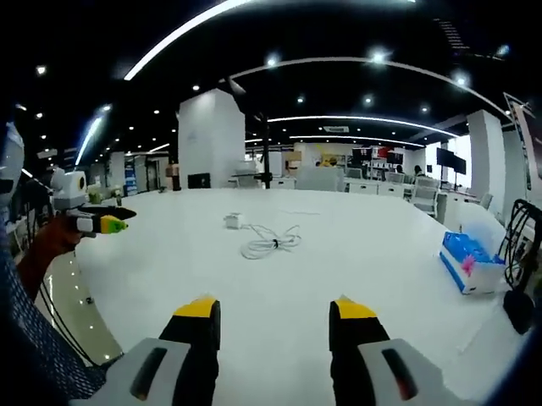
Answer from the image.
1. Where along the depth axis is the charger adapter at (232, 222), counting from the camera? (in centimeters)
44.9cm
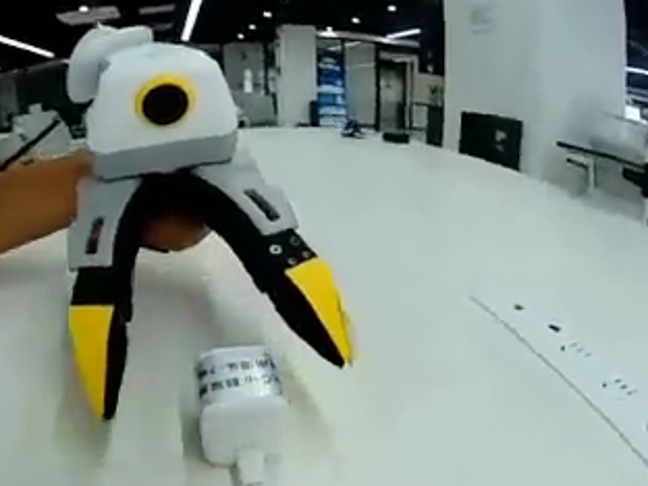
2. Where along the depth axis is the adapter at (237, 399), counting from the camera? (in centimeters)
15.3cm
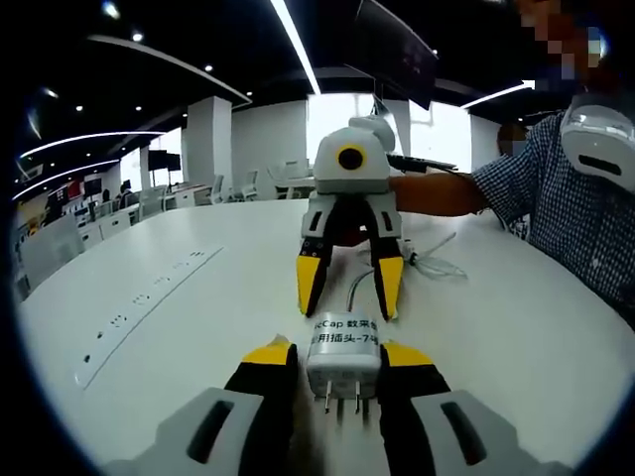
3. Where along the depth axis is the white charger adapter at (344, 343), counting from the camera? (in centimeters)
8.9cm
